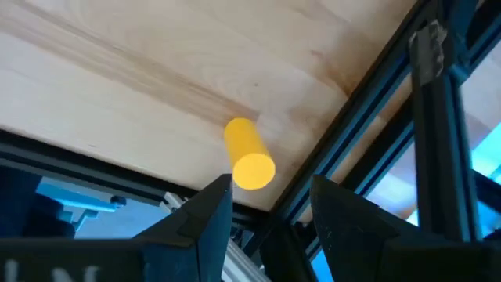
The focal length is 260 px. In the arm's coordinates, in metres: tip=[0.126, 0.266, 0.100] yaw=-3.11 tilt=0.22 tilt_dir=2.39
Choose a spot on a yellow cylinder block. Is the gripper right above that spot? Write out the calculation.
Yellow cylinder block: pixel (248, 153)
Spot straight below the gripper: (239, 94)
Error right in the image ≈ -0.002 m
Error up in the image ≈ -0.021 m
Image right, in the arm's axes = (cos(yaw), sin(yaw)) = (cos(-3.11), sin(-3.11)) = (-1.000, -0.032)
Image up, in the arm's axes = (-sin(yaw), cos(yaw)) = (0.032, -1.000)
Move = error right · image right + error up · image up = -0.002 · (-1.000, -0.032) + (-0.021) · (0.032, -1.000) = (0.001, 0.021) m
Goal = tip + move = (0.126, 0.266) + (0.001, 0.021) = (0.127, 0.287) m
Length of the move = √(0.001² + 0.021²) = 0.021 m
Lined up (within 0.02 m)? 0.021 ≥ 0.02, so no
